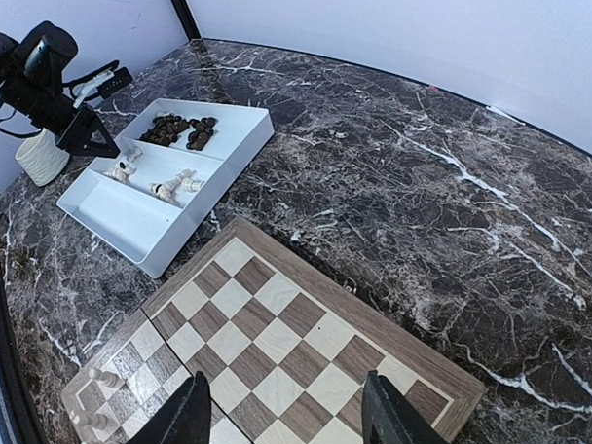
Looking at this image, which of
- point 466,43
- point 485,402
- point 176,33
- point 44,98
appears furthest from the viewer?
point 176,33

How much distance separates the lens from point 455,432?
0.19 metres

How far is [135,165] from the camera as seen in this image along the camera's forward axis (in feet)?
1.62

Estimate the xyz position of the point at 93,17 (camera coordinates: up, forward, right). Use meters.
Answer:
(0.533, 0.640, -0.517)

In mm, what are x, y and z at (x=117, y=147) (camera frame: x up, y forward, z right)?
(117, 459, -277)

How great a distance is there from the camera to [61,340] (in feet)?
1.08

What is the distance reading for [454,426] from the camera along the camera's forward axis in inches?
7.49

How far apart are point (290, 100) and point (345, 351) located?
15.51 inches

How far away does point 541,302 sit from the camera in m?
0.25

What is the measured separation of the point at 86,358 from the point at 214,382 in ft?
0.61

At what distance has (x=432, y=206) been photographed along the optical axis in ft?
1.10

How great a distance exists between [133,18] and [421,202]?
87.6 cm

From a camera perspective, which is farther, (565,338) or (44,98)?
(44,98)

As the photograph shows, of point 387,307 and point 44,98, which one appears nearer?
point 387,307

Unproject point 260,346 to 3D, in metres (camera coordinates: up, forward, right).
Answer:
(-0.102, 0.261, -0.029)

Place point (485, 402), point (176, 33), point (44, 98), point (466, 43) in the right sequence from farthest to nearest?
point (176, 33), point (466, 43), point (44, 98), point (485, 402)

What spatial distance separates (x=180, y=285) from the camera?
313 millimetres

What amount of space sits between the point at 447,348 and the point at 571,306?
135 mm

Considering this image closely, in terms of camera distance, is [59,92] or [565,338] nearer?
[565,338]

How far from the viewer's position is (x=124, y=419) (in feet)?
0.78

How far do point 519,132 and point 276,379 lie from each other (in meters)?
0.42

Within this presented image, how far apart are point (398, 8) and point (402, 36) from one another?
0.05m

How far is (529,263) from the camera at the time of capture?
271 mm
